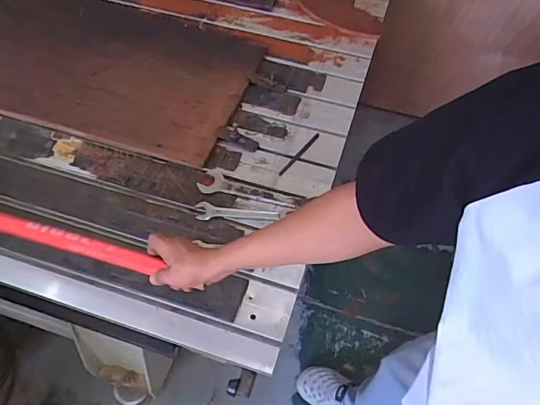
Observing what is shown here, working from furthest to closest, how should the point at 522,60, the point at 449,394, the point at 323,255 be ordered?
the point at 522,60
the point at 323,255
the point at 449,394

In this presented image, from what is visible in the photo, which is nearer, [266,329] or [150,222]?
[266,329]

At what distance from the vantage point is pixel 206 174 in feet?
3.125

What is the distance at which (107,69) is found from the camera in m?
1.107

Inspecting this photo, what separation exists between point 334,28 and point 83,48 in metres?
0.674

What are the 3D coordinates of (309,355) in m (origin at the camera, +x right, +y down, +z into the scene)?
(0.129, 0.497, 1.487)

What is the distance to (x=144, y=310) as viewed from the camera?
78.2 centimetres

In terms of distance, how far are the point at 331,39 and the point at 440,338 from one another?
101.2cm

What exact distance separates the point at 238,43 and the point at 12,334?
1093mm

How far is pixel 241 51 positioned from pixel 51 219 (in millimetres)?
648

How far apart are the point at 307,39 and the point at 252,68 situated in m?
0.210

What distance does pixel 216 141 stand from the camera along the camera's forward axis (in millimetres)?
998

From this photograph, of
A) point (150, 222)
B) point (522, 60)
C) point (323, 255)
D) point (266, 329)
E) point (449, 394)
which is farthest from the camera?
point (522, 60)

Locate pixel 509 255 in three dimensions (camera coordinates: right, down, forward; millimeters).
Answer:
(154, 34, 294)

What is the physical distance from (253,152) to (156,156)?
20.9 centimetres

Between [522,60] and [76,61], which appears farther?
[522,60]

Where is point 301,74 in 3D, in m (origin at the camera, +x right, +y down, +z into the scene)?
(0.079, -0.322, 1.149)

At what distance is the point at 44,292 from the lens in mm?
800

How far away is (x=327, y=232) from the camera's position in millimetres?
569

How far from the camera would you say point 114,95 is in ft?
3.489

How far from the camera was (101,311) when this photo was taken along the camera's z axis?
0.780 m

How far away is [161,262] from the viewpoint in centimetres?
69.2

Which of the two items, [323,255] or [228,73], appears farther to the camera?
[228,73]
